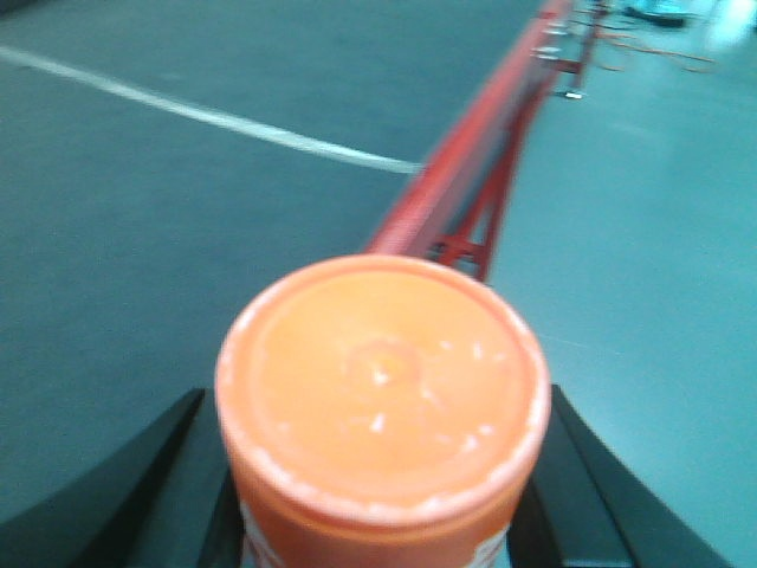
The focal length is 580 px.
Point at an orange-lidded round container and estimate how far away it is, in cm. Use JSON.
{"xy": [382, 385], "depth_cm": 8.7}
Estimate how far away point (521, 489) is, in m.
0.08
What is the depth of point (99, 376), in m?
0.43
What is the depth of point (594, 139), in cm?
215.2
